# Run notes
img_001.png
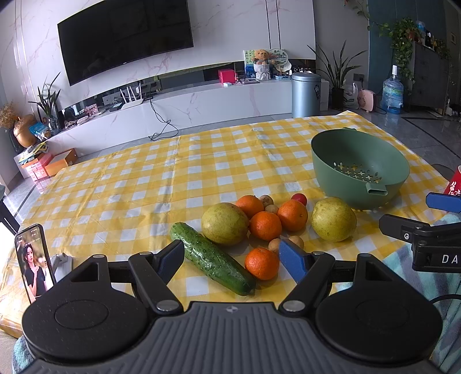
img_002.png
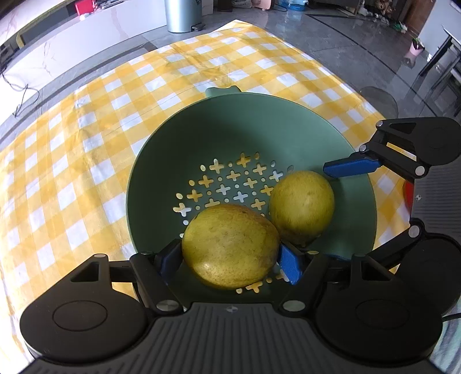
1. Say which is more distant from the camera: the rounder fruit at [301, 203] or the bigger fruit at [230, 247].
The rounder fruit
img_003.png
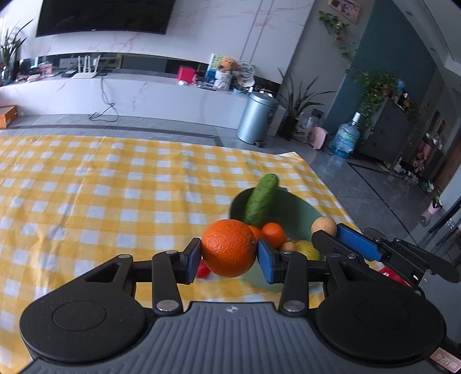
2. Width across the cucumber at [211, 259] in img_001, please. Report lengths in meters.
0.037 m
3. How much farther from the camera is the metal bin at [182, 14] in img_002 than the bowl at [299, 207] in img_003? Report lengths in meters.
0.598 m
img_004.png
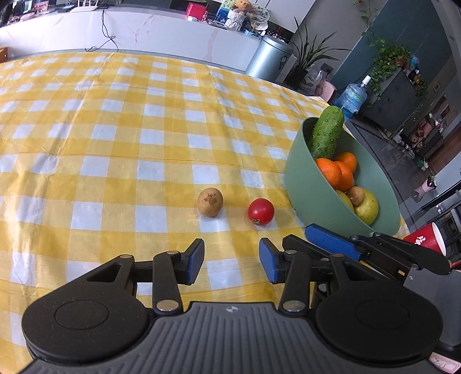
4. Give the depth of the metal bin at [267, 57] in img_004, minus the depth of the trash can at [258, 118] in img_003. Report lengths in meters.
-0.278 m
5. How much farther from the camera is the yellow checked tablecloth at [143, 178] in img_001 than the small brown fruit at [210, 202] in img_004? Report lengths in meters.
0.278 m
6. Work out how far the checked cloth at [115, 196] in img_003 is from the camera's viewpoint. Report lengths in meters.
0.366 m
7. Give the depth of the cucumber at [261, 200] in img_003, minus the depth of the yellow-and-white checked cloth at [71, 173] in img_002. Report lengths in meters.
0.110 m
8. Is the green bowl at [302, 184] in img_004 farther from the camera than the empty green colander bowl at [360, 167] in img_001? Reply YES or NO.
NO
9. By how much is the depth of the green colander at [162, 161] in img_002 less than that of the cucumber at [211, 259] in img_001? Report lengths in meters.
0.071 m
